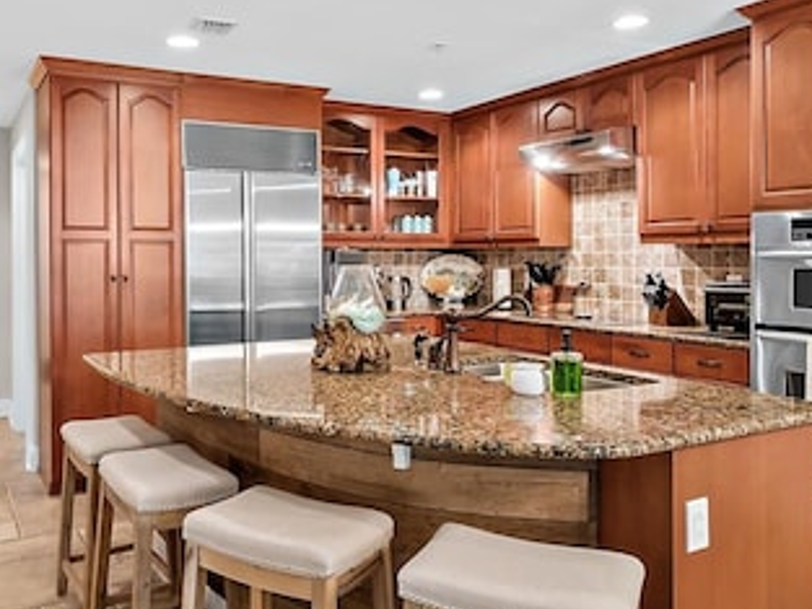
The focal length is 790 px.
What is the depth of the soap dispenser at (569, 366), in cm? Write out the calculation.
Opposite edges: (566, 327), (566, 397)
Physical size ≈ 19.2 cm
Size in pixels = 397 - 327 = 70 px
Depth = focal length * physical size / size in pixels = 790 * 19.2 / 70 = 216.7 cm
